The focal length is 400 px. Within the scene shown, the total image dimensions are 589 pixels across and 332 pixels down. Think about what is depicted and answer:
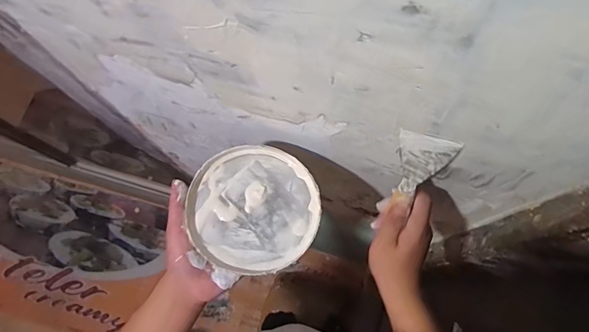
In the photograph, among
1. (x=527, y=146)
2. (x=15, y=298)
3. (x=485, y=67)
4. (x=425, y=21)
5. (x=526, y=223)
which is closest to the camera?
(x=425, y=21)

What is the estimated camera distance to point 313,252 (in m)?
1.867

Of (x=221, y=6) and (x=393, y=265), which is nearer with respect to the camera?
(x=221, y=6)

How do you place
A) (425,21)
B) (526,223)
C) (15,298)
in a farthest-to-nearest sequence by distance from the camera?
(15,298), (526,223), (425,21)

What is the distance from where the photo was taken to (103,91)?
543 millimetres

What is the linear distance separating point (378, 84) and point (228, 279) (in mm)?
283

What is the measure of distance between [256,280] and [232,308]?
0.518ft

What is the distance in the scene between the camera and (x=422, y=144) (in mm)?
384

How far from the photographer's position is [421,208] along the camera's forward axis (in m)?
0.464

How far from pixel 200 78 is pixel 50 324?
1886 millimetres

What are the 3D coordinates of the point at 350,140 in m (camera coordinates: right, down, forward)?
(0.063, -0.028, 0.447)

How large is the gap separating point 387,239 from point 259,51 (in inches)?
10.62

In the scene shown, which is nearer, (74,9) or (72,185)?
(74,9)

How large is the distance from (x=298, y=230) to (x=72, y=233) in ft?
5.790

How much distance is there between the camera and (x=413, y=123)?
1.177 ft

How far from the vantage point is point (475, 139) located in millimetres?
352

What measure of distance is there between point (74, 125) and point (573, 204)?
2.109 meters

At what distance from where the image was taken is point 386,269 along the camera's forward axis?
1.546ft

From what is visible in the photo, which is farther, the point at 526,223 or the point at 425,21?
the point at 526,223

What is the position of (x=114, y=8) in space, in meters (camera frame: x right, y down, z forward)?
(-0.146, -0.128, 0.325)

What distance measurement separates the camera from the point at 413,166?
1.367 feet

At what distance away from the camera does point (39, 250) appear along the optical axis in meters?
1.838

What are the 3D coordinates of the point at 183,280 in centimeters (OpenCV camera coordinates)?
(-12.4, 12.9, 45.1)
